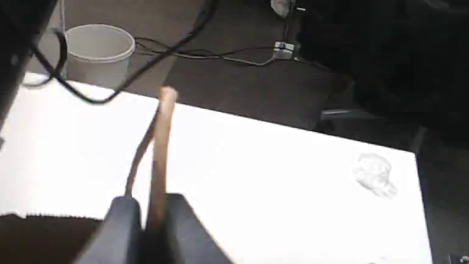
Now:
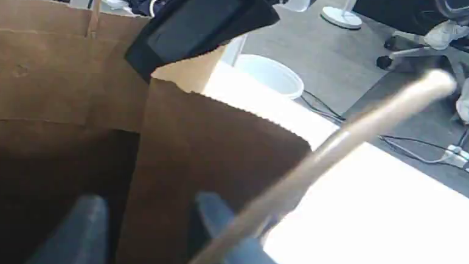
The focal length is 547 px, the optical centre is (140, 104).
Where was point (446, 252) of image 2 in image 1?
[238, 173]
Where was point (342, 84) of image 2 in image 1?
[174, 19]
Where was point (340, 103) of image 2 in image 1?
[175, 38]
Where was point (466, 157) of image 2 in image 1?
[291, 48]
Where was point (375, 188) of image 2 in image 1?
[175, 141]
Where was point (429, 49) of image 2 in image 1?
out of view
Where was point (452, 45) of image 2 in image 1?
out of view
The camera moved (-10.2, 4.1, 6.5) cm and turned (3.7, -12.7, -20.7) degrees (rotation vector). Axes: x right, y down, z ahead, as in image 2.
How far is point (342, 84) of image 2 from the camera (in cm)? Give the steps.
In image 1: (174, 19)
Lens distortion: small
Corrected for the turn = (174, 19) rotated by (-3.7, 12.7, 20.7) degrees = (319, 92)
Disparity in x = 319 - 342 = -23 px
Pixels from centre = 319 - 140 = 179 px
Depth = (focal length * move right - pixels from centre * move ahead) / disparity = (547 * (-10.2) - 179 * 6.5) / (-23) = (-5579.4 - 1163.5) / (-23) = -6742.9 / (-23) = 293.2 cm
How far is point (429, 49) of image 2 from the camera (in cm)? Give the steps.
In image 1: out of view, so can't triangulate
Estimated depth: about 336.9 cm
